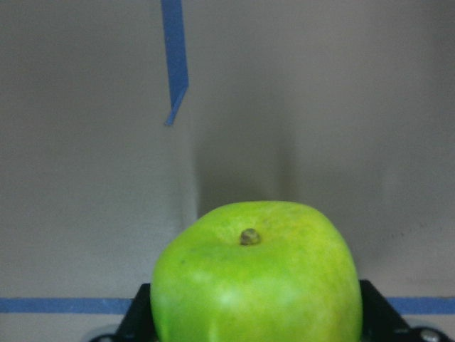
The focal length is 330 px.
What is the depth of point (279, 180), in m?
0.164
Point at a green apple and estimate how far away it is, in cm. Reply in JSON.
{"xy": [261, 271], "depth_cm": 11.6}
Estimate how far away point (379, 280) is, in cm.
16.6
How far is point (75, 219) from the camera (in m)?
0.183
